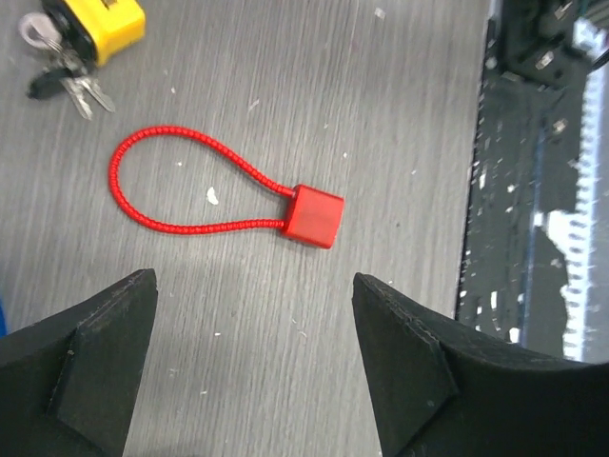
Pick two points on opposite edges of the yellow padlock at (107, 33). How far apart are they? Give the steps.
Actual size ≈ 4.3 cm
Opposite edges: (61, 33), (144, 33)
Size in pixels = 144 - 61 = 83 px
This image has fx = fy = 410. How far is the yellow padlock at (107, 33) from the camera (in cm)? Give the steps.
Distance = focal length × actual size / size in pixels = 410 × 4.3 / 83 = 21.2 cm
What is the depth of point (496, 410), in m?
0.06
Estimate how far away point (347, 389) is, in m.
0.27
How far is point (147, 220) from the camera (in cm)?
23.6
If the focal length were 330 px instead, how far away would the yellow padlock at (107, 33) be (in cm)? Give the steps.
Distance = focal length × actual size / size in pixels = 330 × 4.3 / 83 = 17.1 cm
